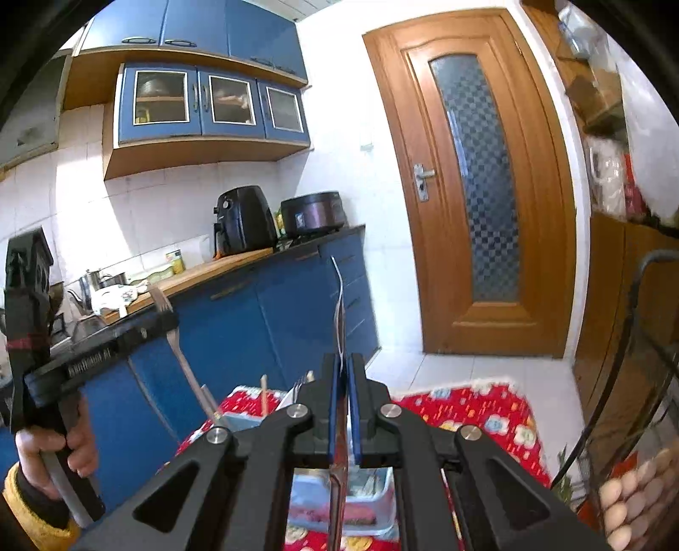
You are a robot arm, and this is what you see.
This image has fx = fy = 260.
[INFO] farther from lens, the spot at pixel (474, 366) or the spot at pixel (532, 377): the spot at pixel (474, 366)
[INFO] farther object (the spot at pixel (502, 358) | the spot at pixel (353, 508)): the spot at pixel (502, 358)
[INFO] direct distance the spot at pixel (502, 358)–the spot at pixel (356, 326): 85.5 cm
[INFO] farther from viewpoint the spot at pixel (300, 502) vs the spot at pixel (356, 326): the spot at pixel (356, 326)
